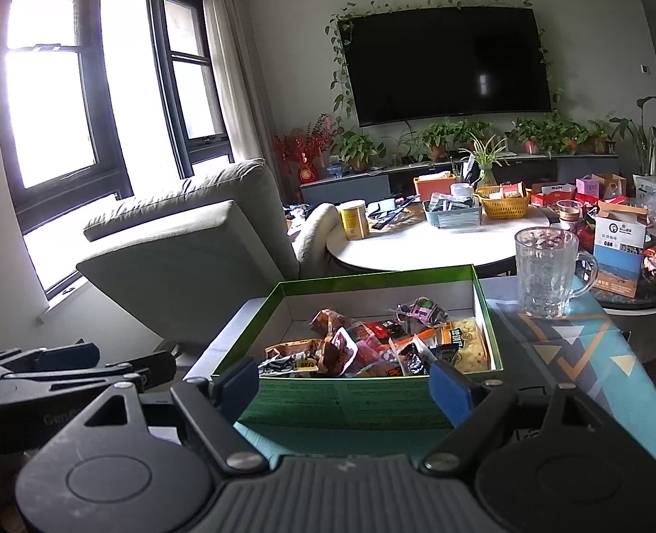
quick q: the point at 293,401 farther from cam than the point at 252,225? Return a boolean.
false
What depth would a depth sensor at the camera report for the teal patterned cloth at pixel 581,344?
~30.5 centimetres
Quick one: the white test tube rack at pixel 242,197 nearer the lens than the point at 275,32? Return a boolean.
can't see any white test tube rack
